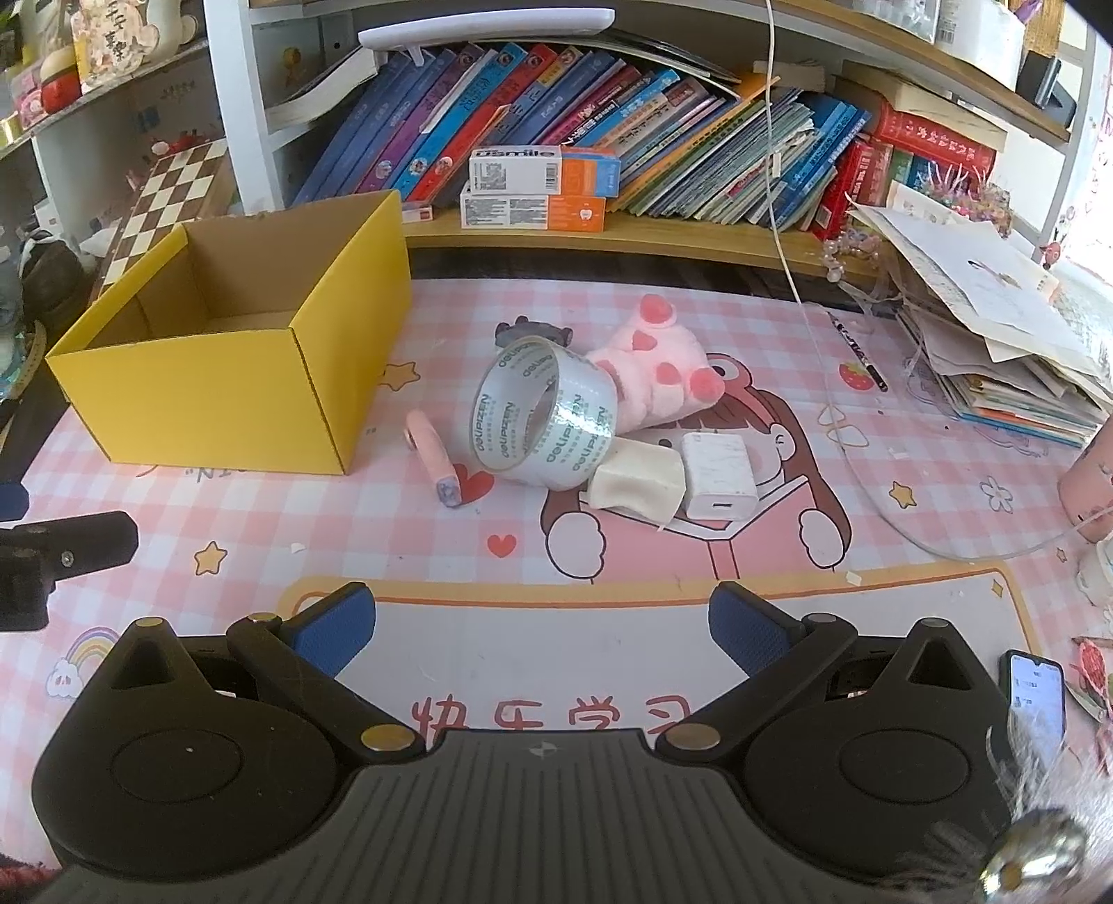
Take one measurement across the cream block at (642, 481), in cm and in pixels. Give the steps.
Physical span ≈ 5.2 cm
Edges: (596, 469), (685, 493)
Apparent span = √((685 − 596)² + (493 − 469)²) = 92 px
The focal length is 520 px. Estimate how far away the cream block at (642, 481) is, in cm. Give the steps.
Depth = focal length × physical span / apparent span = 520 × 5.2 / 92 = 29.4 cm
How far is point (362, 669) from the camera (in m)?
0.244
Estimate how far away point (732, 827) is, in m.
0.038
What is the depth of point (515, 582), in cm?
28.1
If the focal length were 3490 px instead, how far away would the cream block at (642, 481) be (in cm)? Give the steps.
Depth = focal length × physical span / apparent span = 3490 × 5.2 / 92 = 197.3 cm
